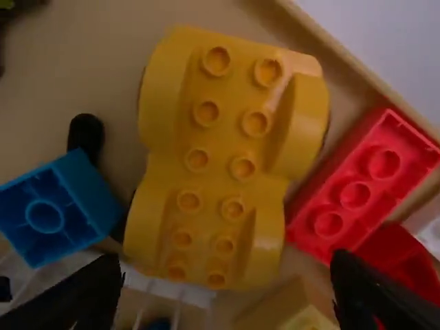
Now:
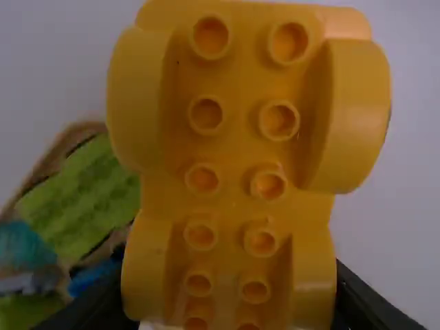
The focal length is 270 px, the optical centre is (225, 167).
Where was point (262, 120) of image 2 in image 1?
moved
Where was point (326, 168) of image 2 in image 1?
moved
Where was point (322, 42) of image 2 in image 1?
moved
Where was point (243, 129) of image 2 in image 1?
moved
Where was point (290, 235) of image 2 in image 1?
moved
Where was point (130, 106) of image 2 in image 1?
moved
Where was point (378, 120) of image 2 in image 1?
moved
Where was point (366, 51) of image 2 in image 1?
moved
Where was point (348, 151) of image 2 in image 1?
moved
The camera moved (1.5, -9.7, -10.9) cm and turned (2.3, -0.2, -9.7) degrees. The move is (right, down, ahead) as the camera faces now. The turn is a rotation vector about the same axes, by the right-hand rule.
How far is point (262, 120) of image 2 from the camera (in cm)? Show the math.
In image 1: it moved, so can't triangulate
Depth by eye ≈ 6.2 cm
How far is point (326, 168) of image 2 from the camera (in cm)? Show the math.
In image 1: it moved, so can't triangulate
Depth by eye ≈ 6.0 cm
